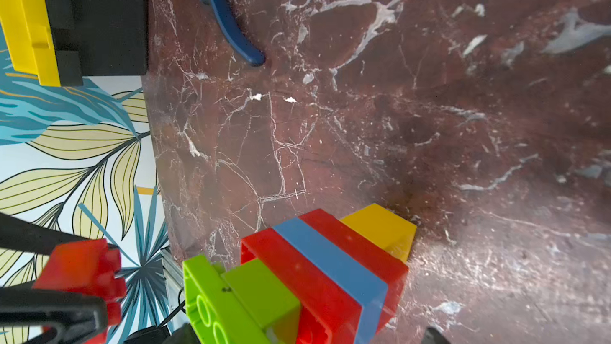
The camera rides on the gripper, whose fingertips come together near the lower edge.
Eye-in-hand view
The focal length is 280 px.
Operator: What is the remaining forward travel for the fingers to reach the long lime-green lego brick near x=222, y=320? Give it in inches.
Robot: Something like 0.3 in.
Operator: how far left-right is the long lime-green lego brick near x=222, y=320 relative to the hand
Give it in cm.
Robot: Estimate: 3.0 cm to the left.
